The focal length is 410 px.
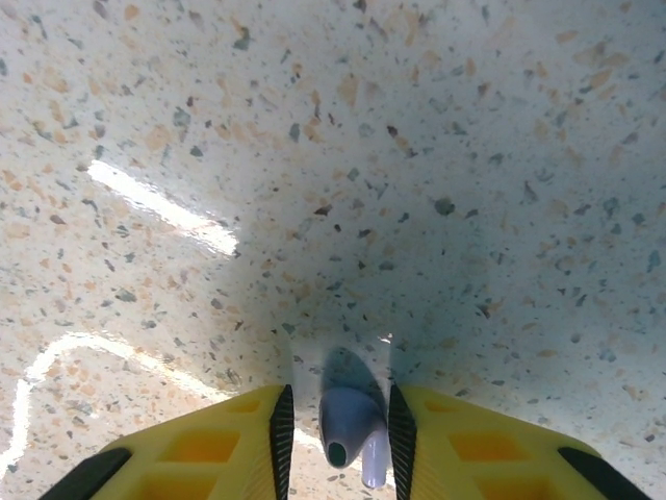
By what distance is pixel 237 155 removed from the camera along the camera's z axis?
2.97 inches

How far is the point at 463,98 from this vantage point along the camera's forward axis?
0.226 feet

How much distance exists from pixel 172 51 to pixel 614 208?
84mm

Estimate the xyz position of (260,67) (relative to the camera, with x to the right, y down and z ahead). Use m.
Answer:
(-0.013, -0.032, 0.069)

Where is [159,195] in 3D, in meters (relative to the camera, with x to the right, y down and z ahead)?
(-0.034, -0.012, 0.080)

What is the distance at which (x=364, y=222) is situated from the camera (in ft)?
0.26

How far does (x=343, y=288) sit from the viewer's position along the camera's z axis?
0.09 metres

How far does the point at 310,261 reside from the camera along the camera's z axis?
83 mm

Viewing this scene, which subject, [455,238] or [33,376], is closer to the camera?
[455,238]

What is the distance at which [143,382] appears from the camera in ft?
0.32

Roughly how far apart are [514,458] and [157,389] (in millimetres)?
80

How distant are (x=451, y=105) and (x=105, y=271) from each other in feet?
0.25

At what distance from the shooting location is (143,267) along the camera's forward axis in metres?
0.09

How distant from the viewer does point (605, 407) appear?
0.301ft

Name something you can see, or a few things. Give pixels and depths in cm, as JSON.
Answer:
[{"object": "desk", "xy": [416, 156], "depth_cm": 7.3}]

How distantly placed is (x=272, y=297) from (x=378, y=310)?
2.3 centimetres

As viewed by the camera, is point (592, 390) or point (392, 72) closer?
point (392, 72)
